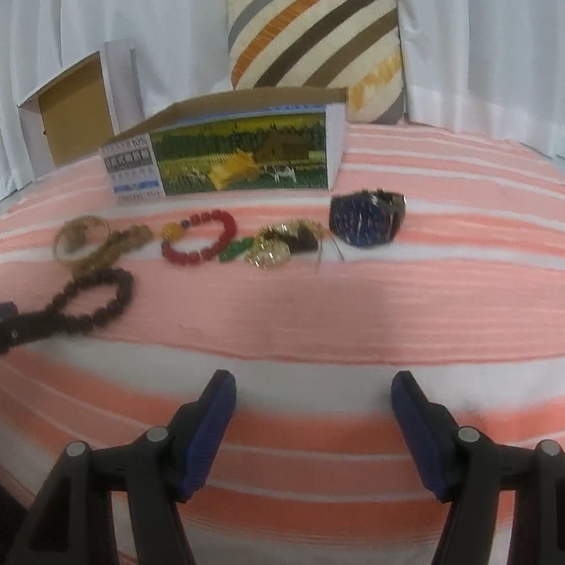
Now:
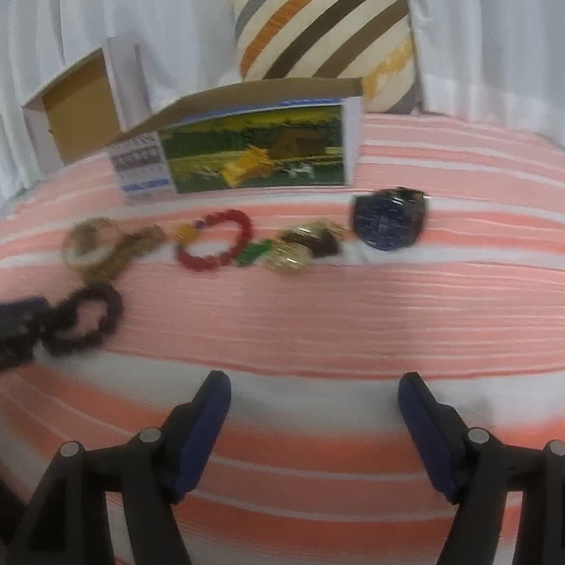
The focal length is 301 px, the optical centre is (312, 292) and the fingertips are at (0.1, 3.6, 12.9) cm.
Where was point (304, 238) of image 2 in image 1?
[284, 235]
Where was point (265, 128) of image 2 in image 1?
[252, 133]
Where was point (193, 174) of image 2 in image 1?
[182, 176]
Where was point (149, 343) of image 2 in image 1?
[136, 331]
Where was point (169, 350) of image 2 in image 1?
[154, 337]
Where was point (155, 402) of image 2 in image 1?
[142, 387]
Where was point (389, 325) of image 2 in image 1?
[365, 315]
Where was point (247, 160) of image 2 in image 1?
[234, 163]
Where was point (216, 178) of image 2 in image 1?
[204, 181]
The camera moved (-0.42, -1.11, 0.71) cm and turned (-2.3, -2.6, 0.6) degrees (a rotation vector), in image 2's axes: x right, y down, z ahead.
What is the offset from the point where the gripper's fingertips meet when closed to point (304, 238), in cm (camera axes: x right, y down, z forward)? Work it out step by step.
Match in image 1: (284, 235)
Lens distortion: small
Without the rotation = (284, 235) rotated by (2.3, 2.6, -0.6) degrees = (297, 223)
Disparity in y = 223 - 238 = -15 px
Pixels from centre = 223 - 292 = -69 px
Depth = (focal length · move down - pixels from centre · move ahead) / disparity = (301 · (-1.11) - (-69) · 0.71) / (-15) = (-334.11 - (-48.99)) / (-15) = -285.12 / (-15) = 19.0 cm
Right of the camera = (x - centre x) · depth / focal length = (304 - 312) · 19.0 / 301 = -0.5 cm
Down from the camera = (y - centre y) · depth / focal length = (238 - 292) · 19.0 / 301 = -3.4 cm
From the fingertips = (right, down, depth) - fingertips = (-0.5, -3.4, 19.0) - (0.1, 3.6, 12.9) = (-0.6, -7.0, 6.1) cm
If I closed now, would that point be between the fingertips? no
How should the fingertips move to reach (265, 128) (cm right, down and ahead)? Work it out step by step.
Match in image 1: (252, 133)
Lens distortion: too large to triangulate
Depth by eye ≈ 23.0 cm
Right of the camera ≈ -4.1 cm
Down from the camera ≈ -14.2 cm
From the fingertips = (right, down, depth) - fingertips = (-4.1, -14.2, 23.0) - (0.1, 3.6, 12.9) = (-4.2, -17.8, 10.1) cm
If I closed now, would that point be between the fingertips? no
